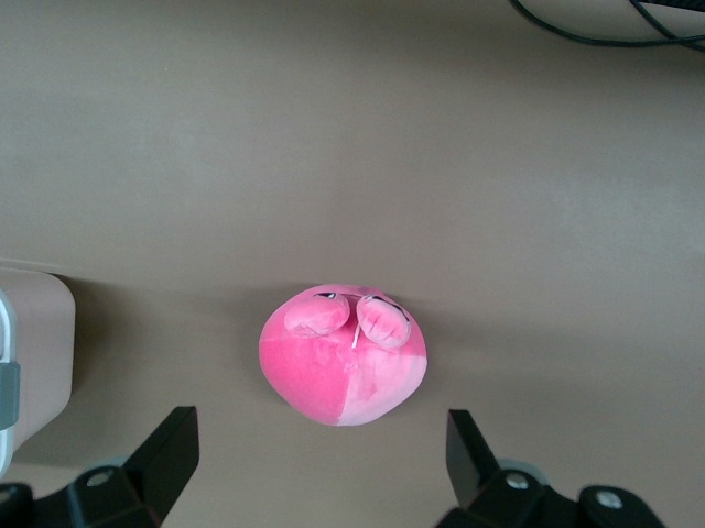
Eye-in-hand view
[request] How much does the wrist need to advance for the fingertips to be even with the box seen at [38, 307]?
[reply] 29.3 centimeters
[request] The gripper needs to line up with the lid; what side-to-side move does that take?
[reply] left by 31.9 centimeters
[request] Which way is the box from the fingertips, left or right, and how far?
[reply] left by 32.8 centimeters
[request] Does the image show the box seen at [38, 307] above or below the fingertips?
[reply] above
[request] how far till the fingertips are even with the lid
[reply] 23.7 centimeters
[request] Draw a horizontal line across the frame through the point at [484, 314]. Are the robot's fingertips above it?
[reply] no
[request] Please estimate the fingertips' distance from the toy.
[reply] 24.7 centimeters
